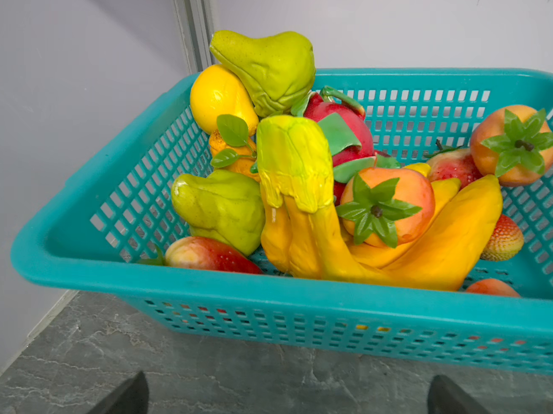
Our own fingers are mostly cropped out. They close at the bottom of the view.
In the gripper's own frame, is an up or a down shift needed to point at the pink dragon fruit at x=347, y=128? up
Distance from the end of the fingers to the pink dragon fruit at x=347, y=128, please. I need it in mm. 169 mm
